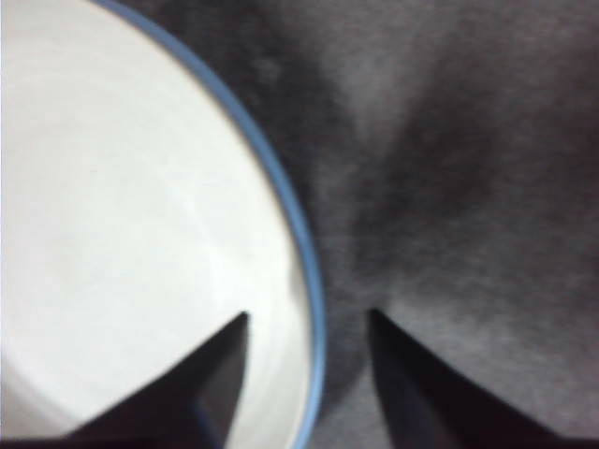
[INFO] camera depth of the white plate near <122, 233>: 15.4 cm
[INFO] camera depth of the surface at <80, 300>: 17.2 cm
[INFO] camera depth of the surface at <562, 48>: 9.8 cm
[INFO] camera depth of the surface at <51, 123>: 14.9 cm
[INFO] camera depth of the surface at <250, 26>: 12.4 cm
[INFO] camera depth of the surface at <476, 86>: 10.8 cm
